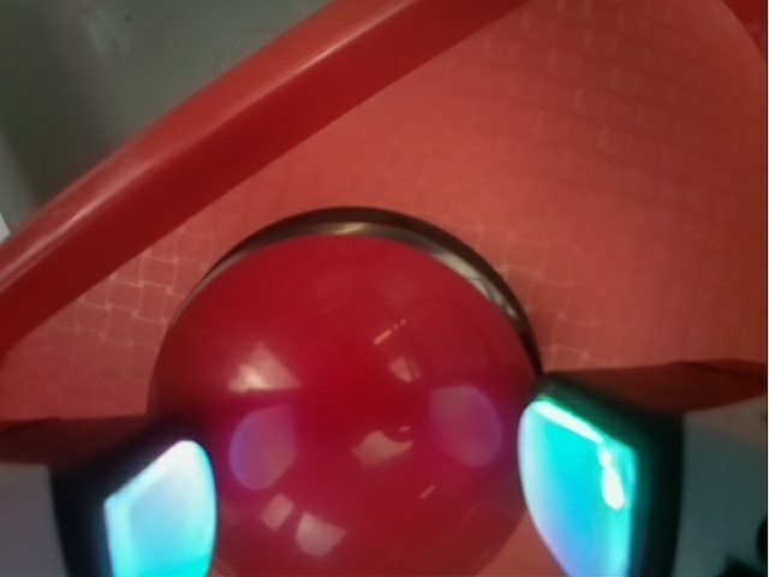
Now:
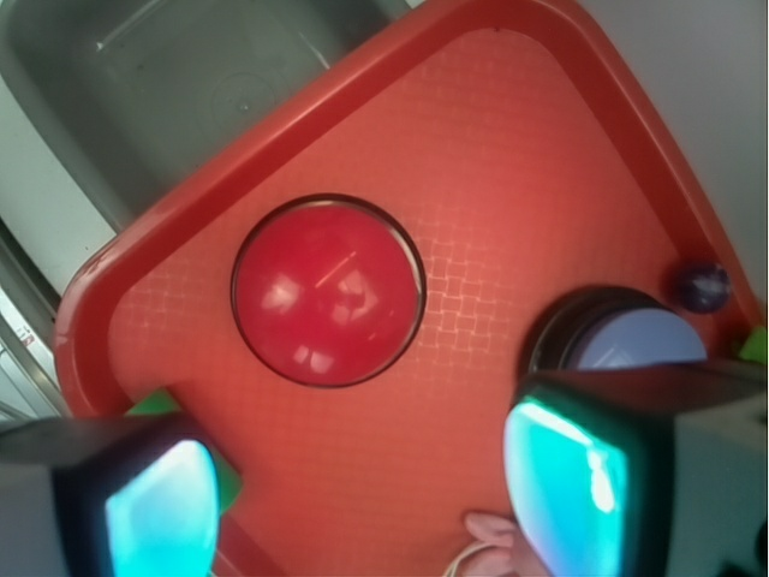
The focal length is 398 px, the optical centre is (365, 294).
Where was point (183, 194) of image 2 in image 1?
[97, 186]
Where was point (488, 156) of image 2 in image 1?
[671, 167]
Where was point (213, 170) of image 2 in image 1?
[153, 144]
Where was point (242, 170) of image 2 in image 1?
[207, 148]
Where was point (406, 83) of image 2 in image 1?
[530, 22]
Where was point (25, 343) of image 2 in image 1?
out of view
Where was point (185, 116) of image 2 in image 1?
[178, 84]
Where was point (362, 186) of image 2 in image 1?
[432, 200]
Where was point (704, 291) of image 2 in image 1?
out of view
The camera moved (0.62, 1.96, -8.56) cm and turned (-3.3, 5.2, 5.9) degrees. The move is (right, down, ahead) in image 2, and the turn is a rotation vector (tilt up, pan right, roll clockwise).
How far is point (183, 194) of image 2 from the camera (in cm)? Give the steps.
Same point in image 1: (97, 186)
Lens distortion: too large to triangulate
Estimated depth ~ 16.4 cm
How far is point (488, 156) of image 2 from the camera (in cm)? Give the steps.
Same point in image 1: (671, 167)
Lens distortion: too large to triangulate
Estimated depth ~ 18.2 cm
